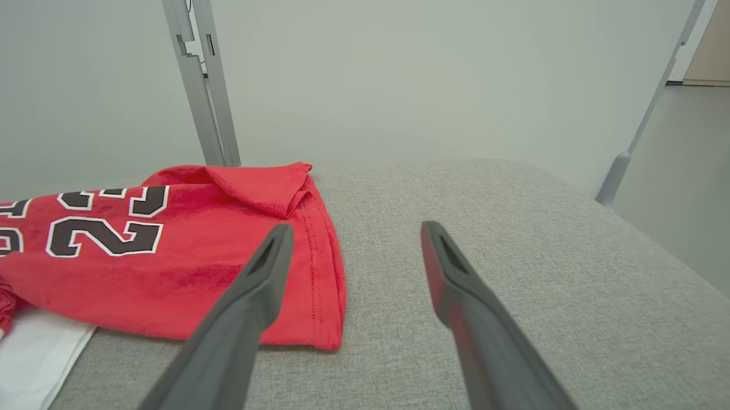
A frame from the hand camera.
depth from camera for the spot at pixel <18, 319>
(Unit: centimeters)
19.0

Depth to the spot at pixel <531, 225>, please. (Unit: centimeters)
32.2

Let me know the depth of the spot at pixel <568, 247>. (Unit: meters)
0.297

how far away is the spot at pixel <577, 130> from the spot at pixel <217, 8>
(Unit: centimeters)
82.8

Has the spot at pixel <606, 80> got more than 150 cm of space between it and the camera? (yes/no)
No

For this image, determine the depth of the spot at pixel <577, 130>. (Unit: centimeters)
79.7

